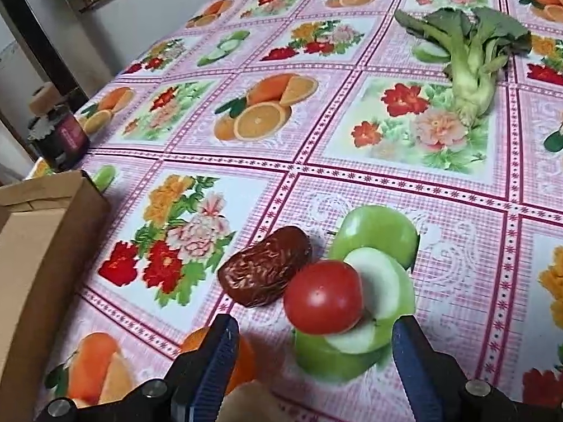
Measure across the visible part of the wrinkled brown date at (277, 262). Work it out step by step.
Real size ≈ 4.3 cm
Endpoints: (227, 294), (310, 242)
Size in pixels = √((310 − 227)² + (294 − 242)²) = 98 px
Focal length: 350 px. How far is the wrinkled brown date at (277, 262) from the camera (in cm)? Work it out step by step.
Depth = focal length × real size ÷ size in pixels = 350 × 4.3 ÷ 98 = 15.4 cm
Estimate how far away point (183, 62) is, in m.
0.369
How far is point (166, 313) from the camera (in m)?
0.168
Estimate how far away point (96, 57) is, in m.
1.447
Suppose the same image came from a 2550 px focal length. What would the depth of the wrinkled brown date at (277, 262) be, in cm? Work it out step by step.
Depth = focal length × real size ÷ size in pixels = 2550 × 4.3 ÷ 98 = 111.9 cm
